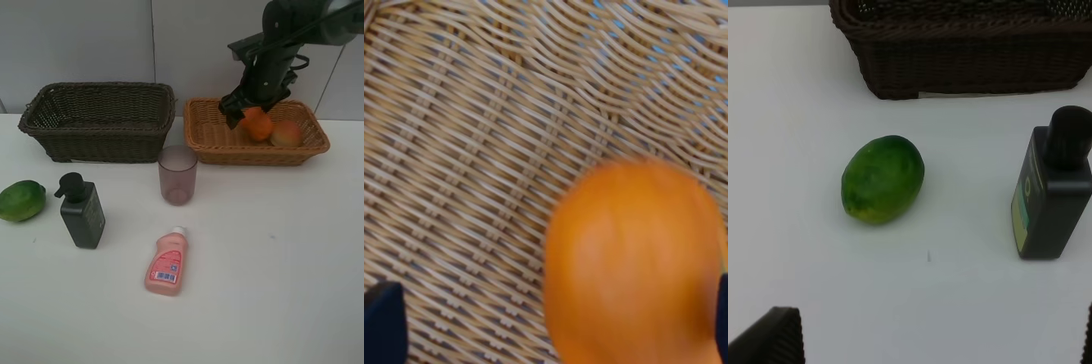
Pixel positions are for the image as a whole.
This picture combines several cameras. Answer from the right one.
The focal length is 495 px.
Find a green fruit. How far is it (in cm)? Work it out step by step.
Position in the image: (883, 178)
Edges: (857, 218), (908, 141)
Size in pixels = sqrt((908 - 857)^2 + (218 - 141)^2) = 92 px
True size: about 8.0 cm
Depth = focal length * true size / size in pixels = 495 * 8.0 / 92 = 43.0 cm
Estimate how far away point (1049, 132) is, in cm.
33.8
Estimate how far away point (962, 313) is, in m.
0.40
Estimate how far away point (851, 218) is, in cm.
44.2
